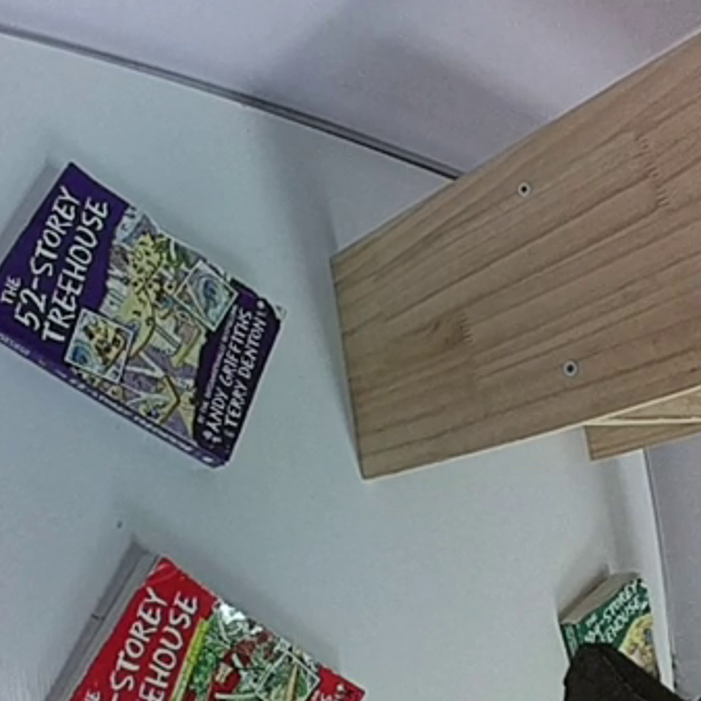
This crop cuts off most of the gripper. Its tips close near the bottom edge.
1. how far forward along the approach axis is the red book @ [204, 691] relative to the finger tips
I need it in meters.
About 0.207 m.
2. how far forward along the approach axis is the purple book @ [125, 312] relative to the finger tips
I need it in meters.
About 0.360 m.
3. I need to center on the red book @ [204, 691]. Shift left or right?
Left!
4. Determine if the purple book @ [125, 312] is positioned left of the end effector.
Yes
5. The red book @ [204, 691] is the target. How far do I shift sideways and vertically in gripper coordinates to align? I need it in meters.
0.044 m left / 0.293 m down.
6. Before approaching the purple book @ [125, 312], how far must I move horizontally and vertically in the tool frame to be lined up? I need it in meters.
0.099 m left / 0.100 m down.
